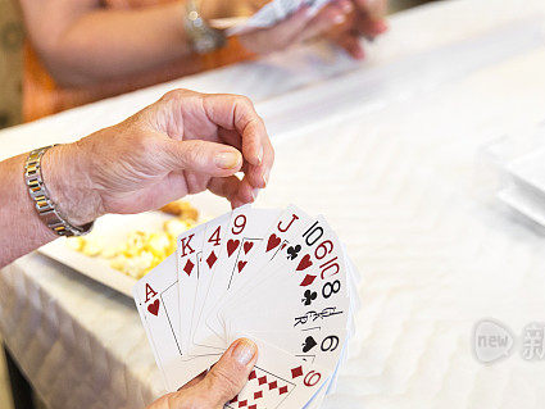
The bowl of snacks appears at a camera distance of 98 cm.
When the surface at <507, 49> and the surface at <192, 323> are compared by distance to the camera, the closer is the surface at <192, 323>.
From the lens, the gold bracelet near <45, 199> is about 92 cm away.
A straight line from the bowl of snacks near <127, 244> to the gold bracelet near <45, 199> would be 8 cm long.
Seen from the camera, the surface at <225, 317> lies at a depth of 82 cm.
